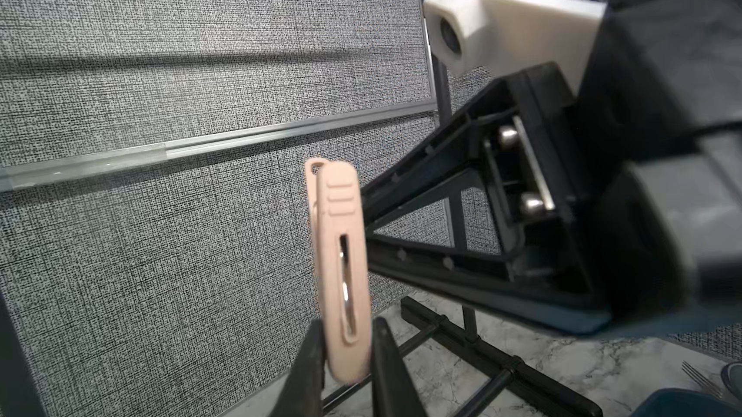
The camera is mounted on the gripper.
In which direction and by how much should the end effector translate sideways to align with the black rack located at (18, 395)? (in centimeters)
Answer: left 25.9 cm
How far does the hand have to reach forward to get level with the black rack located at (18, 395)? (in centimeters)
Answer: about 6.8 cm
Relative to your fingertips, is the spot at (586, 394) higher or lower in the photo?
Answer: lower
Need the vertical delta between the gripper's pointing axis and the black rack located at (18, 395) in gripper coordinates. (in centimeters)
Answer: down 16.9 cm
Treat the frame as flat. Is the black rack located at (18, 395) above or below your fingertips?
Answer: below
